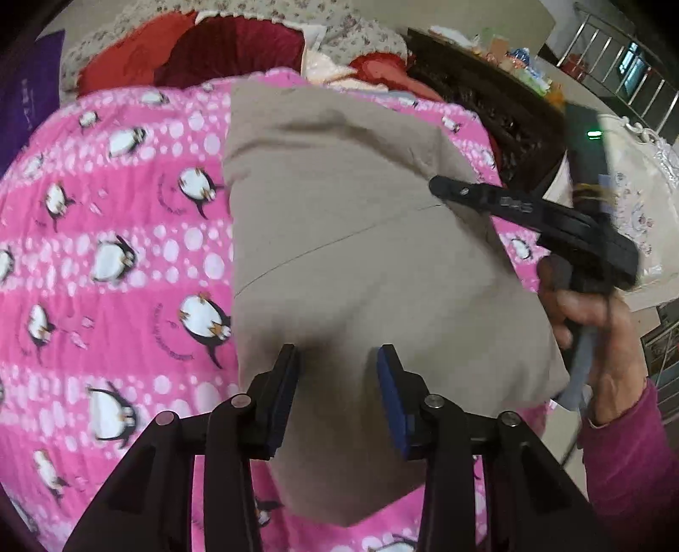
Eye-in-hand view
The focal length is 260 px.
- If I'm looking through this camera, how far away is the spot at (433, 153) in centimetres?
- approximately 18.1 cm
- From the camera's viewpoint, is the spot at (189, 159) closer in than the spot at (357, 267)?
- no
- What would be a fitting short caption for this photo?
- Gripping a garment over a bed
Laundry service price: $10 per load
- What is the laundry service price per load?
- $10
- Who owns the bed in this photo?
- The photo can't tell me who owns the bed.
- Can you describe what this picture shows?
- A hand-held black gripper pinches a plain piece of cloth above a bed with a patterned cover, while another gripper's jaws are visible at the bottom edge.
